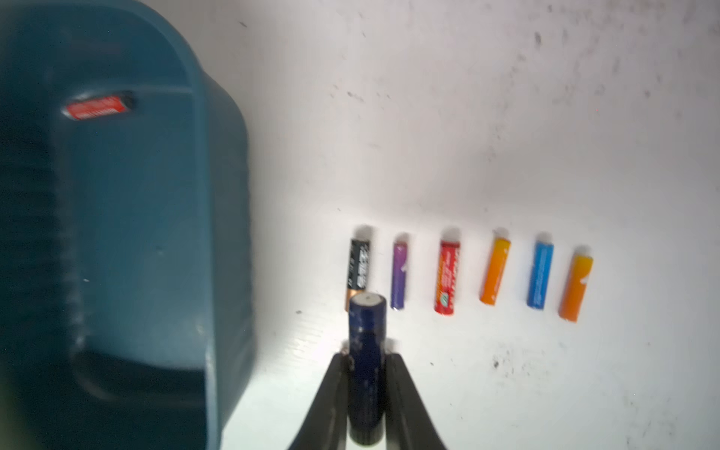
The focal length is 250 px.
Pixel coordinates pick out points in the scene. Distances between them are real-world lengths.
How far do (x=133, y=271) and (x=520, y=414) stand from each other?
0.298 m

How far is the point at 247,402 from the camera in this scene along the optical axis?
0.627 feet

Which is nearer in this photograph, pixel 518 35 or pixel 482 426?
pixel 518 35

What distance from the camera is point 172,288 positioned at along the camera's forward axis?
0.183m

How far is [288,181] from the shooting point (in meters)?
0.176

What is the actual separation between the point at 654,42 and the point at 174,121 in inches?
12.56

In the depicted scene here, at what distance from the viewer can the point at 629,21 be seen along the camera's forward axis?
0.527ft

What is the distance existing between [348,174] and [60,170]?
0.203 meters

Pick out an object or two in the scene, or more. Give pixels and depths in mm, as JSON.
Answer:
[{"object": "dark blue battery", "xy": [366, 327], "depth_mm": 79}]

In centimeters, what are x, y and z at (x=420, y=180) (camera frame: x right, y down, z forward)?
(4.1, -2.8, 17.3)

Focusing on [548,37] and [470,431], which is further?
[470,431]

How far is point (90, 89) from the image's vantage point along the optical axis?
6.80 inches

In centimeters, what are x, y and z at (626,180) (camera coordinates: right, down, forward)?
(17.8, -2.7, 16.8)

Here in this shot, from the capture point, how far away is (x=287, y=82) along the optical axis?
17.1 cm

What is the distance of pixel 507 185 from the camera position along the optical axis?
0.561 feet

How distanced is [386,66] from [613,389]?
26.5 cm

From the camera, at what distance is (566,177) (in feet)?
0.555
